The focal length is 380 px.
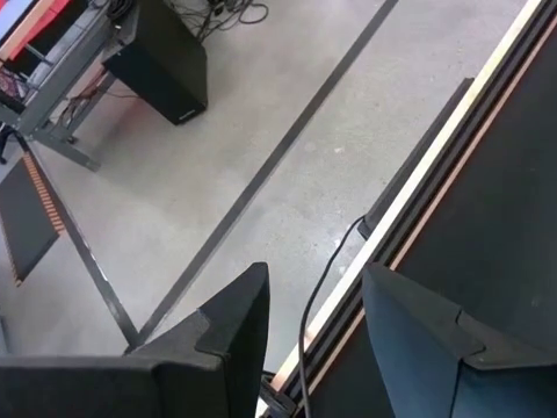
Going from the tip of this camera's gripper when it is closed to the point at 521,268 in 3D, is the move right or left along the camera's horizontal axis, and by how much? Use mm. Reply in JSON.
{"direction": "right", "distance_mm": 225}

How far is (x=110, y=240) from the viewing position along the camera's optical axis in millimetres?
2201

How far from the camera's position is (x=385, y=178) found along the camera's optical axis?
1431 mm

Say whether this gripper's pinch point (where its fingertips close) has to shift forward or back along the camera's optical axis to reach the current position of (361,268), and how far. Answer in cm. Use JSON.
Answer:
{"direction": "forward", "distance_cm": 32.3}

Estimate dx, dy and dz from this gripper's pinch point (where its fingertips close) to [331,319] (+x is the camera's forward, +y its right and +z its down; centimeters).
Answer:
(31.6, 4.9, 10.6)

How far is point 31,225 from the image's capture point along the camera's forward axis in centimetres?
277.5

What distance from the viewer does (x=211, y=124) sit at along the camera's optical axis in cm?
217.8

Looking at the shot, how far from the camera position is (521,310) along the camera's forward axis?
13.59 inches

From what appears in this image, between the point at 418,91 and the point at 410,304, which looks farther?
the point at 418,91

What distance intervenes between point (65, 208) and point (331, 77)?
2023mm

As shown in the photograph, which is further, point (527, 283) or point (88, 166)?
point (88, 166)

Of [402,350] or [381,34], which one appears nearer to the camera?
[402,350]

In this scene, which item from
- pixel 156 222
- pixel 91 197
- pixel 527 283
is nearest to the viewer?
pixel 527 283

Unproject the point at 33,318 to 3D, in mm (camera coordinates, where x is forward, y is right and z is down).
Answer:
(2261, -1483, 663)

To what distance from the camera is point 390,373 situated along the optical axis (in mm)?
84

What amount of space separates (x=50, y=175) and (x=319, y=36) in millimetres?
2332

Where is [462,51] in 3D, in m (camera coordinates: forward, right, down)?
(1.502, 0.741, -0.633)

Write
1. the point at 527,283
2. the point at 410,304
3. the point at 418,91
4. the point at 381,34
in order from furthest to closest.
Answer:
the point at 381,34, the point at 418,91, the point at 527,283, the point at 410,304

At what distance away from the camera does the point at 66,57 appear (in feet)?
7.26

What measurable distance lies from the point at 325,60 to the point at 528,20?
155.0 centimetres

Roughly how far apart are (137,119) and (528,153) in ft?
8.65

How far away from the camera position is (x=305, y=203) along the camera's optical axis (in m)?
1.58

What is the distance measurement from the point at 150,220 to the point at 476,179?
1.92 meters

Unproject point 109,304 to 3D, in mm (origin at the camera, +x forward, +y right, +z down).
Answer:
(1959, -881, 500)

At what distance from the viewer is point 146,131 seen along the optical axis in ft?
8.25

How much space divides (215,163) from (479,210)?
1718 millimetres

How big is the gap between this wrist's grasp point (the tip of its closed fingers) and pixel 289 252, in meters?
1.42
